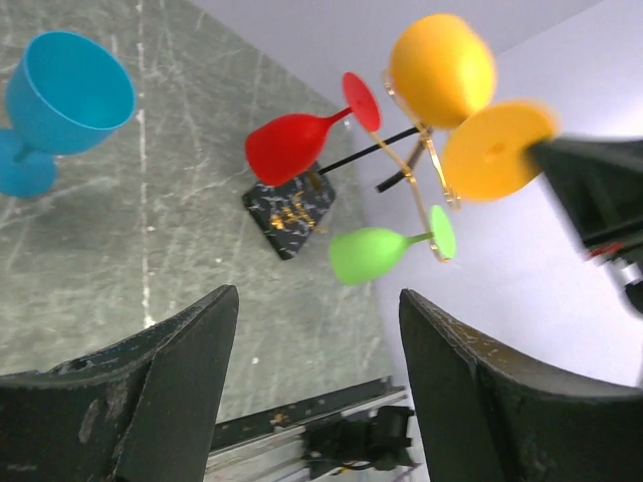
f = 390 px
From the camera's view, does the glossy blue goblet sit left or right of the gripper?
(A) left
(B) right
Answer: (A) left
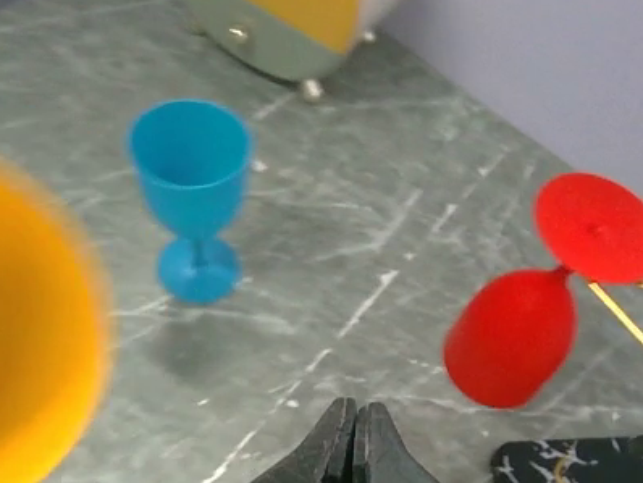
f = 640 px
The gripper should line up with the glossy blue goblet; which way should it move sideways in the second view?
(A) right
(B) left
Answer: (B) left
